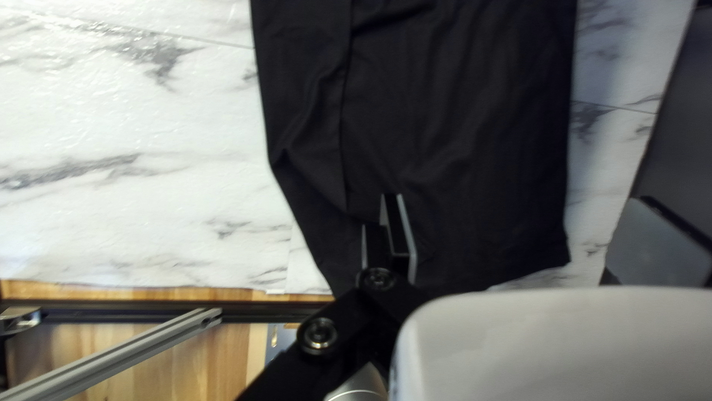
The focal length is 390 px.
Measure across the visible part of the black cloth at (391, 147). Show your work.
Real span ≈ 37.6 cm
Endpoints: (267, 147), (566, 147)
Apparent span = 566 − 267 = 299 px
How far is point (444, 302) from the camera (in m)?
0.08
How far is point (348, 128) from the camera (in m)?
0.44
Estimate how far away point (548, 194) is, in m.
0.52
